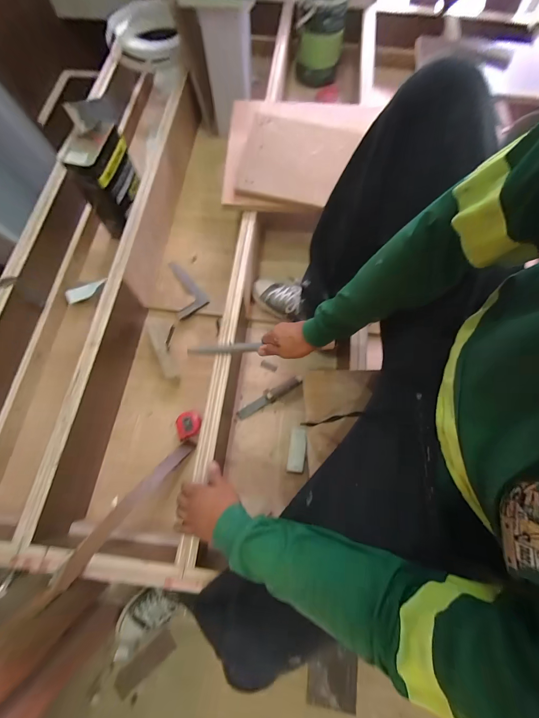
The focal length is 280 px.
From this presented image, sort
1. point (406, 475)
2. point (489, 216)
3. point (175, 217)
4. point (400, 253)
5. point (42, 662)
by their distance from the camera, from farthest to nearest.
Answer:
point (175, 217), point (42, 662), point (406, 475), point (400, 253), point (489, 216)

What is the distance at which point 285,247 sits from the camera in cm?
91.0

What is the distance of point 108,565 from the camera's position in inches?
18.65

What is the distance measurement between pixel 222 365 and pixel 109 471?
37.5 cm

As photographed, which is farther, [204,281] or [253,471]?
[204,281]

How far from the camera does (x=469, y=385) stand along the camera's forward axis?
27.3cm

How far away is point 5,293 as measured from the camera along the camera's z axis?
674 millimetres

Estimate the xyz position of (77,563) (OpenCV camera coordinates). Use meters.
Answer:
(-0.332, 0.357, 0.475)

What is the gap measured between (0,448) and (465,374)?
0.932 meters

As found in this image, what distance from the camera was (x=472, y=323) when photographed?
32.6 cm

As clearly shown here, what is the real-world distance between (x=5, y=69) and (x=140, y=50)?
0.664m

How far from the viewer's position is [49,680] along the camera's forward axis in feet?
1.917

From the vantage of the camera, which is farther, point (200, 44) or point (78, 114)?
point (200, 44)

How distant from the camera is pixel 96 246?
2.957 ft

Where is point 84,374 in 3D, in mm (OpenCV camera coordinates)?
(-392, 38, 609)

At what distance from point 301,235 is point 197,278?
1.173 ft

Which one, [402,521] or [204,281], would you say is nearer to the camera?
[402,521]

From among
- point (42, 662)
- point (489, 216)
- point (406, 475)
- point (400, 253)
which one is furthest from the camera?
point (42, 662)

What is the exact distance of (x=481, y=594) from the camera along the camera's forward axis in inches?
10.59

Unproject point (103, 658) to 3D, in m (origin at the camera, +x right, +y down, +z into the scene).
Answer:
(-0.439, 0.802, 0.711)

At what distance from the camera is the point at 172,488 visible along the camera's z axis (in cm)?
67.3

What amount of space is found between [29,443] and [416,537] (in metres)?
0.863

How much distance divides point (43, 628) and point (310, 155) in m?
1.298
